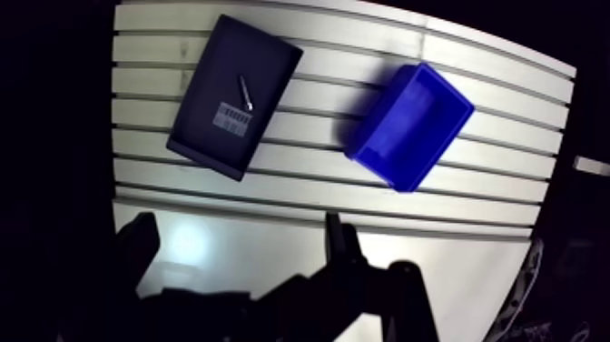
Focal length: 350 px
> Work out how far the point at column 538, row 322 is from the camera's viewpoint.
1912 millimetres
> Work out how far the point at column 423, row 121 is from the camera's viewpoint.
506 millimetres
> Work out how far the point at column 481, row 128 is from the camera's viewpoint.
513 millimetres
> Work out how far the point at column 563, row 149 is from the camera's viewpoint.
1487 millimetres
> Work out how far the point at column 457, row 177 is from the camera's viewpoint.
544 millimetres
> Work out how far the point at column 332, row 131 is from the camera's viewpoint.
513 millimetres
